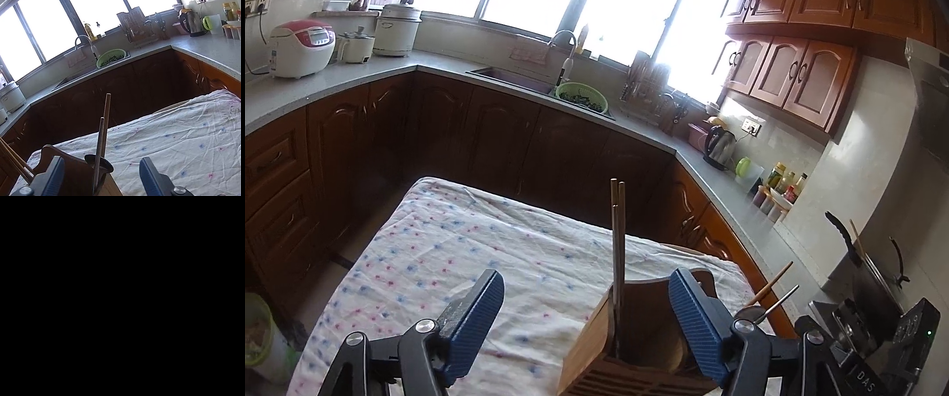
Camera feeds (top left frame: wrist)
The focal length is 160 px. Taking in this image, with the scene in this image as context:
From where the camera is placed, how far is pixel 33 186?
0.226ft

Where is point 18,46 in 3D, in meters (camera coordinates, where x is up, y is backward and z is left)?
(0.805, -1.912, 1.452)

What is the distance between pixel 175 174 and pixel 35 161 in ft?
1.65

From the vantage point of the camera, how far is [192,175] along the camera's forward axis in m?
0.26

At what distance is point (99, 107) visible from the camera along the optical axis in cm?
143.2

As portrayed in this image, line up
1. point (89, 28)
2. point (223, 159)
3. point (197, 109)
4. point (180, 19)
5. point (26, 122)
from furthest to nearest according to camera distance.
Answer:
1. point (89, 28)
2. point (26, 122)
3. point (180, 19)
4. point (197, 109)
5. point (223, 159)

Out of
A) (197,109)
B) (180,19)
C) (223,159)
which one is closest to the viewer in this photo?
(223,159)

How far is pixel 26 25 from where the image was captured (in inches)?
70.28

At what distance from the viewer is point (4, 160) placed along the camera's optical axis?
89.8 centimetres

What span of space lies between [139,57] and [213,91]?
66.9cm

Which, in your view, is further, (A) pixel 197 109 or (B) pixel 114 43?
(B) pixel 114 43

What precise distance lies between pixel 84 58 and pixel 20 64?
108.5 centimetres

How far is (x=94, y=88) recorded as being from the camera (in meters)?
1.35

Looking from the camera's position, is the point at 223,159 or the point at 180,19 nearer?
the point at 223,159

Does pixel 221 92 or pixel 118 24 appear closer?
pixel 221 92

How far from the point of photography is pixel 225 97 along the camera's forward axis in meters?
0.42

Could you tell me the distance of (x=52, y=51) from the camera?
1.98 metres

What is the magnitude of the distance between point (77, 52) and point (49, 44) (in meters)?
0.53

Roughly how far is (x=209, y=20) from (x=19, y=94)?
6.369ft

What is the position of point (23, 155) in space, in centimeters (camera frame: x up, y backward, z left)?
(-47.7, -110.7, 82.3)

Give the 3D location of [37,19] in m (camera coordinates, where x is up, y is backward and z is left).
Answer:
(1.126, -1.785, 1.079)

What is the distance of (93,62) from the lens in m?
1.79

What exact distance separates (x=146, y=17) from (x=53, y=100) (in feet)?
4.28
